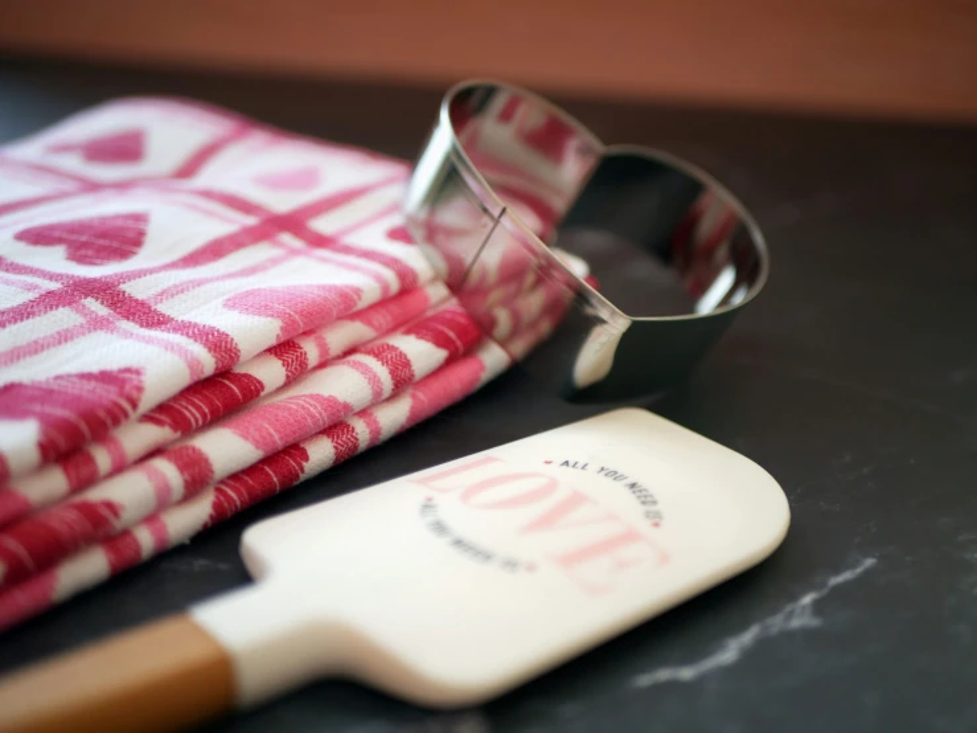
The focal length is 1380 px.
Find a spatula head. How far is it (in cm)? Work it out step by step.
Position in the image: (516, 552)
Edges: (282, 603), (781, 492)
Span in pixels = sqrt((781 - 282)^2 + (603 - 492)^2) = 511 px
Physical span ≈ 7.5 cm
Depth = focal length * physical span / span in pixels = 1380 * 7.5 / 511 = 20.3 cm
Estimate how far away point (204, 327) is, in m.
0.217
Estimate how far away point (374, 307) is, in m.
0.243
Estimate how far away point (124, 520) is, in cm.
19.9
